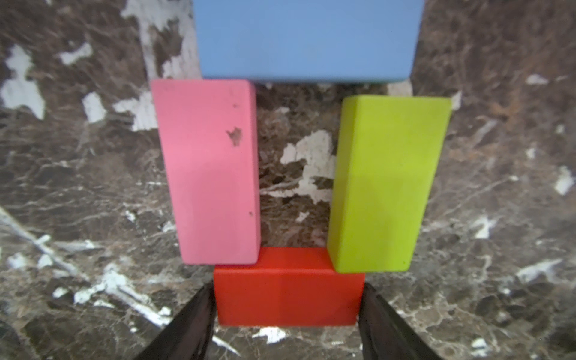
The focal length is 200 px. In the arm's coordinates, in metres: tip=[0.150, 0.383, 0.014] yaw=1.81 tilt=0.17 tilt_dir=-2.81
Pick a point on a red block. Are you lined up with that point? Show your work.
Red block: at (287, 280)
Where the gripper would land: (287, 295)
Gap right in the image ≈ 0.001 m
Gap up in the image ≈ 0.016 m
Image right, in the arm's axes = (cos(yaw), sin(yaw)) = (cos(1.81), sin(1.81)) = (-0.237, 0.972)
Image up, in the arm's axes = (-sin(yaw), cos(yaw)) = (-0.972, -0.237)
Move = gap right × image right + gap up × image up = 0.001 × (-0.237, 0.972) + 0.016 × (-0.972, -0.237) = (-0.016, -0.003) m
New position = tip + move = (0.150, 0.383) + (-0.016, -0.003) = (0.134, 0.380) m
Distance to move = √((-0.016)² + (-0.003)²) = 0.016 m
Lined up (within 0.02 m)? 0.016 < 0.02, so yes
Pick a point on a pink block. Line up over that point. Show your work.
Pink block: at (208, 171)
Where the gripper would land: (287, 295)
Gap right in the image ≈ -0.026 m
Gap up in the image ≈ 0.060 m
Image right, in the arm's axes = (cos(yaw), sin(yaw)) = (cos(1.81), sin(1.81)) = (-0.237, 0.972)
Image up, in the arm's axes = (-sin(yaw), cos(yaw)) = (-0.972, -0.237)
Move = gap right × image right + gap up × image up = -0.026 × (-0.237, 0.972) + 0.060 × (-0.972, -0.237) = (-0.052, -0.039) m
New position = tip + move = (0.150, 0.383) + (-0.052, -0.039) = (0.098, 0.344) m
Distance to move = √((-0.052)² + (-0.039)²) = 0.065 m
Lined up before the move (within 0.02 m)? 0.065 ≥ 0.02, so no
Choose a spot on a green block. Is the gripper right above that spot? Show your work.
Green block: at (386, 180)
Where the gripper would land: (287, 295)
Gap right in the image ≈ 0.033 m
Gap up in the image ≈ 0.057 m
Image right, in the arm's axes = (cos(yaw), sin(yaw)) = (cos(1.81), sin(1.81)) = (-0.237, 0.972)
Image up, in the arm's axes = (-sin(yaw), cos(yaw)) = (-0.972, -0.237)
Move = gap right × image right + gap up × image up = 0.033 × (-0.237, 0.972) + 0.057 × (-0.972, -0.237) = (-0.063, 0.019) m
New position = tip + move = (0.150, 0.383) + (-0.063, 0.019) = (0.087, 0.402) m
Distance to move = √((-0.063)² + 0.019²) = 0.066 m
Lined up (within 0.02 m)? 0.066 ≥ 0.02, so no
